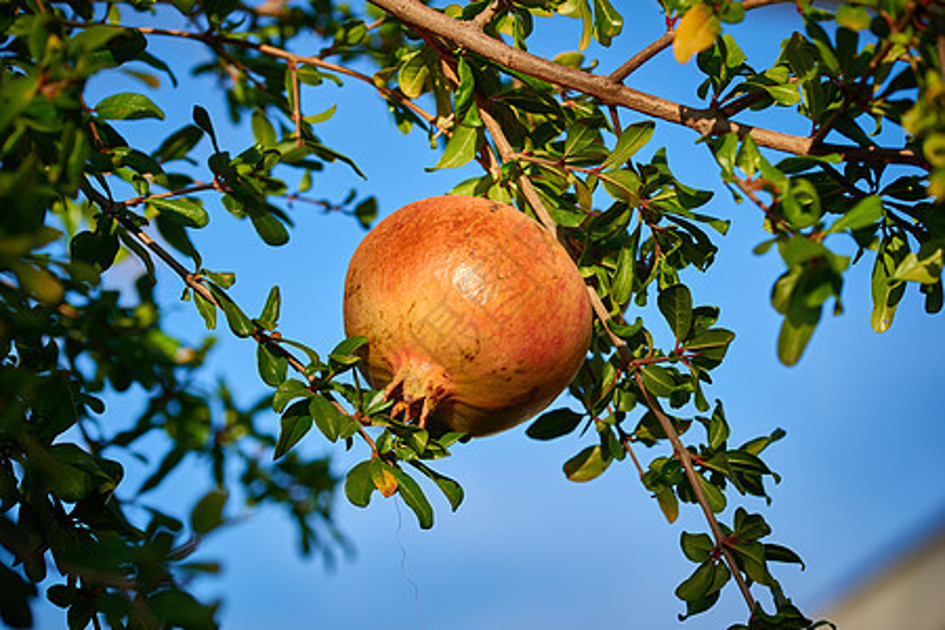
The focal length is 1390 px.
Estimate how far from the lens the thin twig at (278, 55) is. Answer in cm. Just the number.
61.0
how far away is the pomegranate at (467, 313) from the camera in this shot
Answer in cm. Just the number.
46.4
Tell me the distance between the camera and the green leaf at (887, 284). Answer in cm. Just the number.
50.1
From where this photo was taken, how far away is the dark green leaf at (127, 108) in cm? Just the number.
51.0
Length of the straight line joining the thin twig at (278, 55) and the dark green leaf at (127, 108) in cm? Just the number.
11.4
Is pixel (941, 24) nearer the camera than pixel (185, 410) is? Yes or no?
yes
